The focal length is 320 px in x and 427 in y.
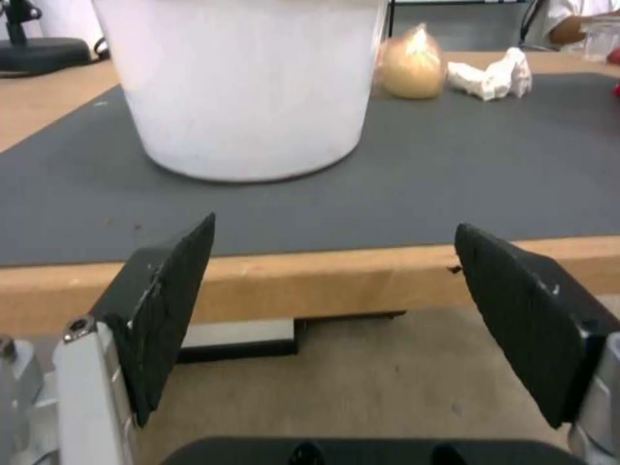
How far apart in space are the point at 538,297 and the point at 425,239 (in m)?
0.09

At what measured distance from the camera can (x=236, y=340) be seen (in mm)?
1089

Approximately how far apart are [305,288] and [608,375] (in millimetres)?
115

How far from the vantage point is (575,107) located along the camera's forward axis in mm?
378

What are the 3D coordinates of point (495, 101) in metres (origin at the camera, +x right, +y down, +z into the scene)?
(0.237, -0.125, 0.392)

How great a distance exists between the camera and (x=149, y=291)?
0.271 ft

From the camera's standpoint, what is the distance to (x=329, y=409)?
96.1cm

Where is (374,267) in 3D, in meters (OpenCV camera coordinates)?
(0.035, 0.013, 0.162)

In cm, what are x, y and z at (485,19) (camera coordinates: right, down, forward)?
(159.3, -143.7, 278.8)

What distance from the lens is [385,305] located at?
168 mm

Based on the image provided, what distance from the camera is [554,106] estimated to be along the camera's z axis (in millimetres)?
382

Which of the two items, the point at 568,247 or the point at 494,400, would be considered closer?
the point at 568,247

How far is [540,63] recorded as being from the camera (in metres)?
0.62

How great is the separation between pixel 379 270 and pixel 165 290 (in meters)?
0.11

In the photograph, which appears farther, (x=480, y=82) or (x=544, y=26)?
(x=544, y=26)

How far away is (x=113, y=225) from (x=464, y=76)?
1.386 ft

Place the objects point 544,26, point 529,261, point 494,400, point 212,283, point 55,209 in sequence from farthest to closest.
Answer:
1. point 544,26
2. point 494,400
3. point 55,209
4. point 212,283
5. point 529,261

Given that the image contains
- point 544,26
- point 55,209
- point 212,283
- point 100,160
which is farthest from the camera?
point 544,26

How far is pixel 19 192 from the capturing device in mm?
207

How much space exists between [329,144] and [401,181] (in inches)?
2.18

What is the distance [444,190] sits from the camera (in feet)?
0.71

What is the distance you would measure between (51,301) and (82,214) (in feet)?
0.16

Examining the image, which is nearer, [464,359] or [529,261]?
[529,261]
